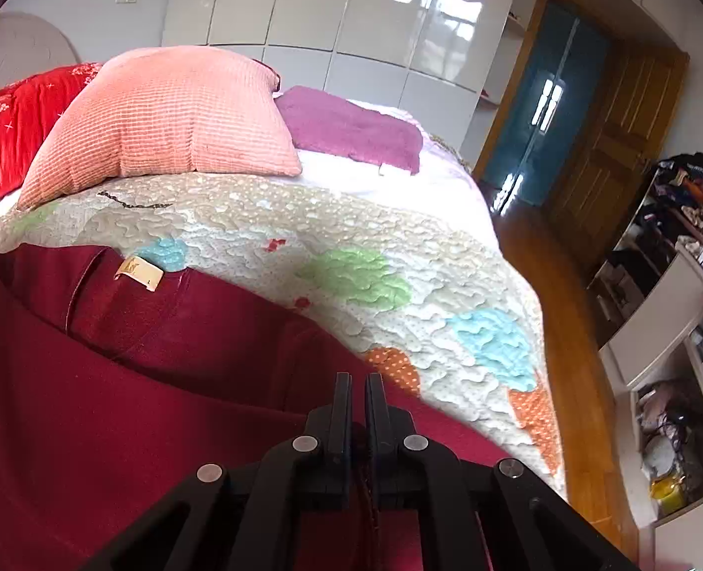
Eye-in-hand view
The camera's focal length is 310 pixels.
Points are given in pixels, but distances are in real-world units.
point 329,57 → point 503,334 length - 176.1 centimeters.
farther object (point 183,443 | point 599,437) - Point 599,437.
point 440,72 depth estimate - 137.5 centimeters.
